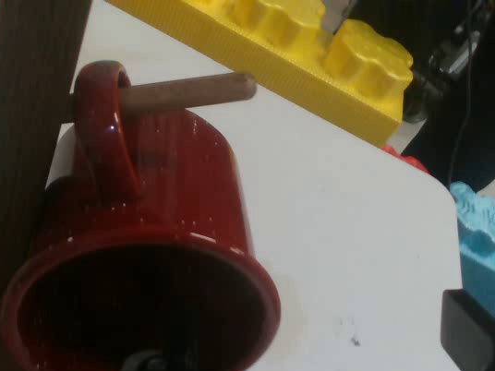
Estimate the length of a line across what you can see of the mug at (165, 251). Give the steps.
Physical span ≈ 8.8 cm
Endpoints: (43, 210), (276, 288)
Apparent span = √((276 - 43)² + (288 - 210)²) = 246 px
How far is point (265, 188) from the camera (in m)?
0.42
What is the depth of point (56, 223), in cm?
18.9
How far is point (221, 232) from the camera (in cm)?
18.9
